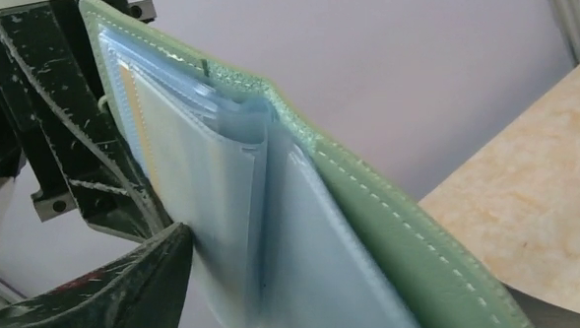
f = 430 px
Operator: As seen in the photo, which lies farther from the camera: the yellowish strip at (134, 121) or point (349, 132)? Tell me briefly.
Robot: Point (349, 132), I'd say.
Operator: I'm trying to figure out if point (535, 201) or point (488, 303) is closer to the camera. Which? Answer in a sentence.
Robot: The closer one is point (488, 303).
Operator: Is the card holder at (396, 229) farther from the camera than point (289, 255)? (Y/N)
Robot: N
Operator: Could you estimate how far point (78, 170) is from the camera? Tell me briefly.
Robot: Approximately 196 mm.
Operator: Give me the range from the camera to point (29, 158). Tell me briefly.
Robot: 203 mm.
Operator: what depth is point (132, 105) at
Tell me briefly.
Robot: 136 mm from the camera.
